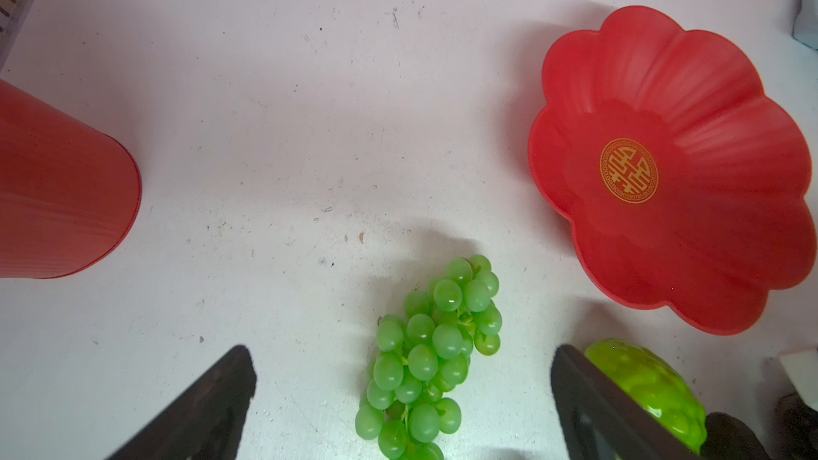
Which side of the bumpy green ball do I nudge, right or left, so it ends up farther from the middle of the image? left
Which direction, right or left, do you sweep the bumpy green ball to get it farther from the gripper, as the camera sees it? right
